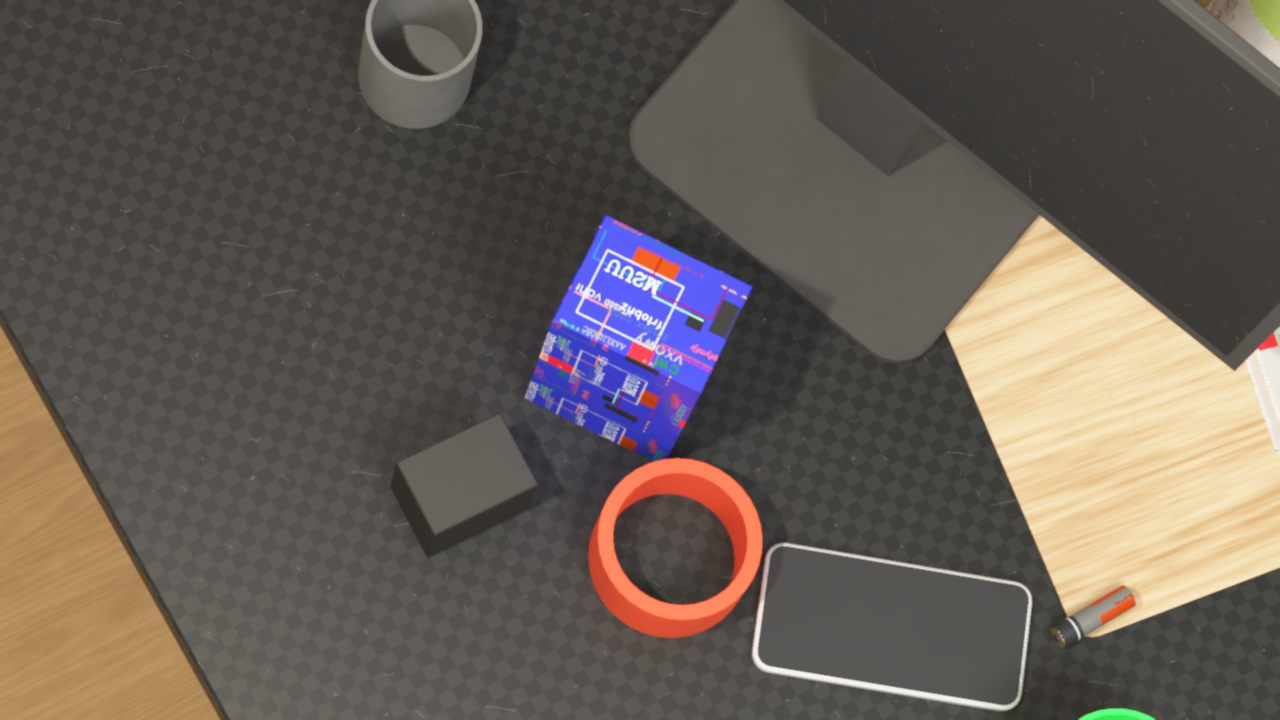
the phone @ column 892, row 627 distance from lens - 2.2 meters.
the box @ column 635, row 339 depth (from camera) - 2.0 meters.
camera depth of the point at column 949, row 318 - 2.2 meters.
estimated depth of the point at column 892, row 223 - 2.2 meters.
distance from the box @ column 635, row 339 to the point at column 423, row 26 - 0.3 meters.
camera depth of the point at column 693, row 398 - 2.0 meters.
